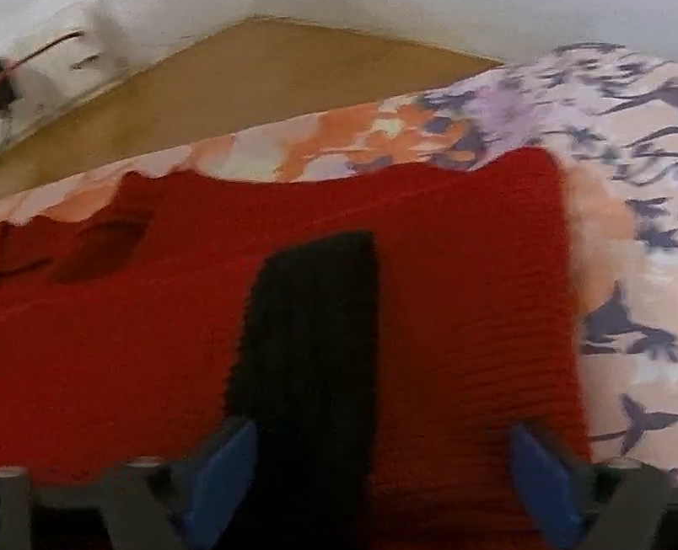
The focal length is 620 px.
Please identify which of the point at column 381, row 424 and the point at column 568, row 149 is nearest the camera.
Answer:
point at column 381, row 424
what is distance of the point at column 600, row 359 to the camera
Report lengths in inches. No need to be exact. Digits only.
Answer:
7
what depth is the point at column 242, row 70 at
Report lengths in inches. No need to be exact. Digits only.
Answer:
21
Tell me the distance from the viewpoint to the point at column 557, row 319. Report lengths in inches. No need to be exact. Digits only.
Answer:
7
Estimate depth: the point at column 605, row 330. Report lengths in inches. No need to be exact. Digits only.
Answer:
8
